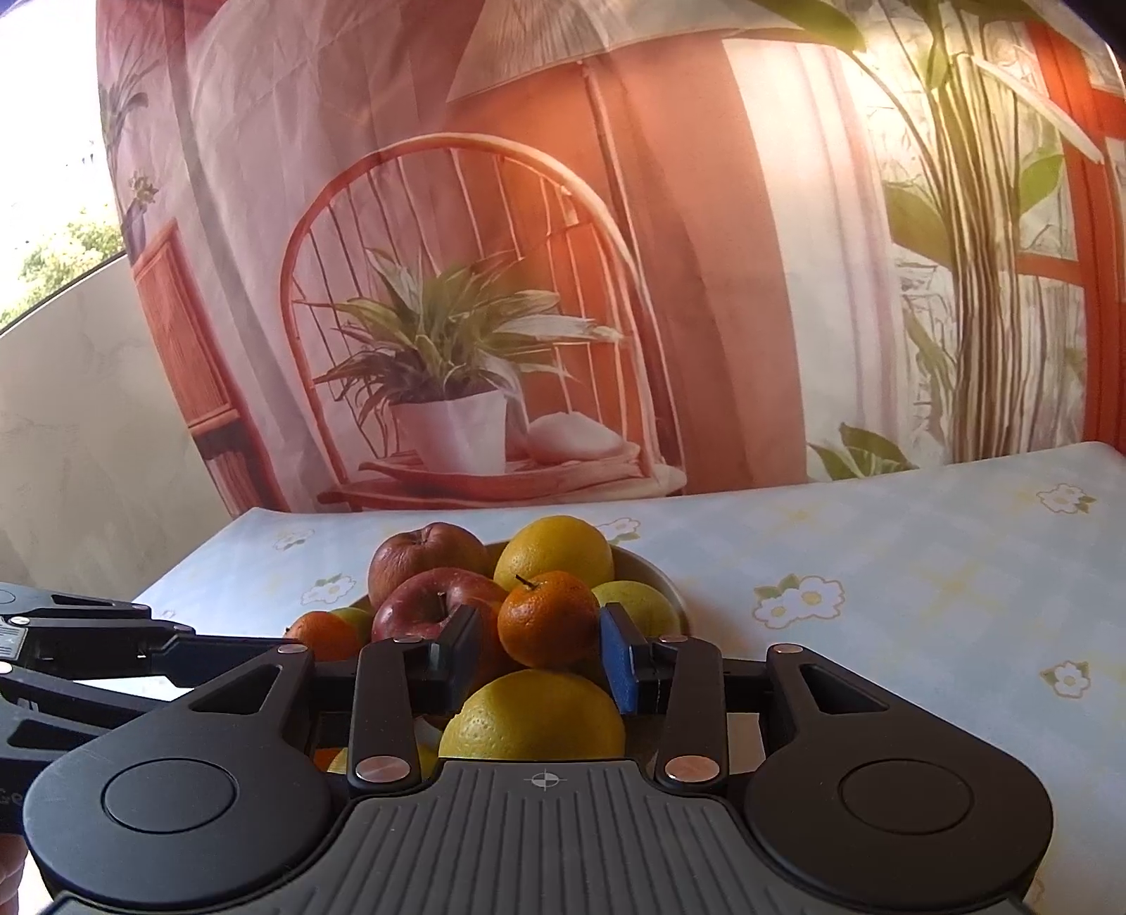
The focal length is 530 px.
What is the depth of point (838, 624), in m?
0.201
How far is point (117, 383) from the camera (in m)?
0.762
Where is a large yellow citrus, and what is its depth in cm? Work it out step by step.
Position in the image: (557, 541)
Opposite edges: (501, 554), (610, 549)
Apparent size = √((610 - 501)² + (554 - 549)²) = 109 px
True size ≈ 5.0 cm
Depth = focal length × true size / apparent size = 530 × 5.0 / 109 = 24.3 cm
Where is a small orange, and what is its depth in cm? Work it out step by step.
Position in the image: (549, 617)
Opposite edges: (548, 571), (548, 667)
Apparent size = 667 - 571 = 96 px
True size ≈ 3.2 cm
Depth = focal length × true size / apparent size = 530 × 3.2 / 96 = 17.7 cm
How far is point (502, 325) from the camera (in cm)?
43.8
